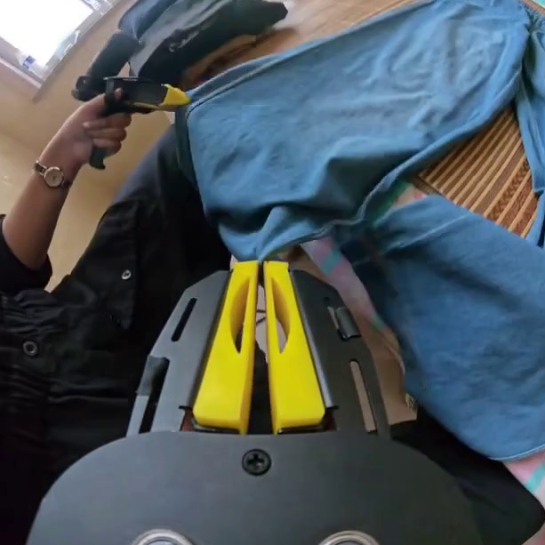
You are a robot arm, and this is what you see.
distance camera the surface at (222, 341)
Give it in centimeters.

It's about 7.8 centimeters away.

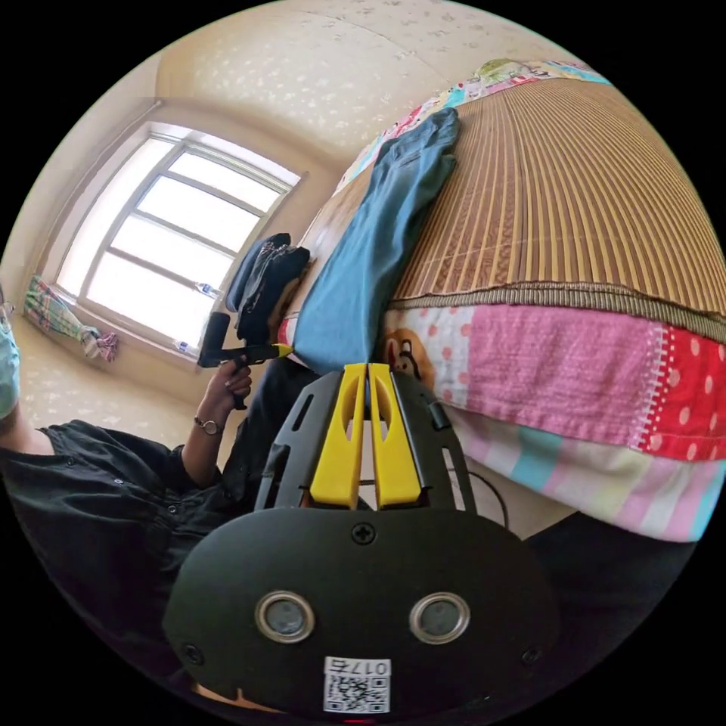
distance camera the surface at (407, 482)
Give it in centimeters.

It's about 6.2 centimeters away.

